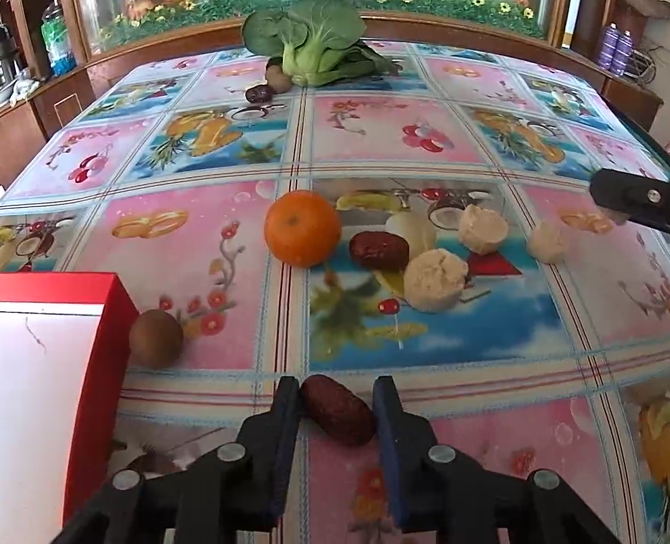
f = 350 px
**Range to pixel (233, 304)? Tell me briefly.**
Around 14.6 cm.

**For my depth test, please say which of pixel (355, 293) and pixel (420, 149) is the farther object. Tell me briefly.**
The farther one is pixel (420, 149).

**How much distance separates the camera from pixel (469, 388)? Tell me briefly.**
12.0 cm or so.

**What's the distance to pixel (534, 353) from the camera position? Tell me briefly.**
12.9 cm, roughly.

**pixel (264, 44) further than 40 cm from cam**
no

